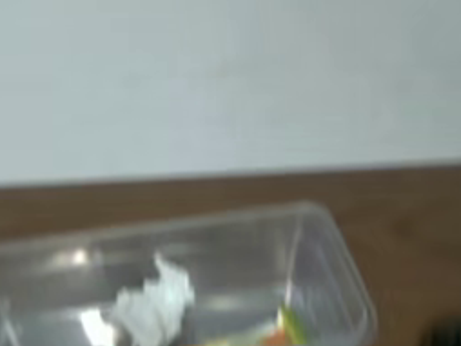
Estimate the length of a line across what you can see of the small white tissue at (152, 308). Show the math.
True size ≈ 7.0 cm
Opposite edges: (131, 333), (185, 272)
Apparent size = √((185 - 131)² + (333 - 272)²) = 81 px
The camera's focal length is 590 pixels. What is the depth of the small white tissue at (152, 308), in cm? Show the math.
Depth = focal length × true size / apparent size = 590 × 7.0 / 81 = 51.0 cm
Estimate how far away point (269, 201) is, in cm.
67.9
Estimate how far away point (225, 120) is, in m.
0.67
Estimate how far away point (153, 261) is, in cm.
51.7
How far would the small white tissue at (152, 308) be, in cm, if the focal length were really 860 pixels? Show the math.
Depth = focal length × true size / apparent size = 860 × 7.0 / 81 = 74.3 cm
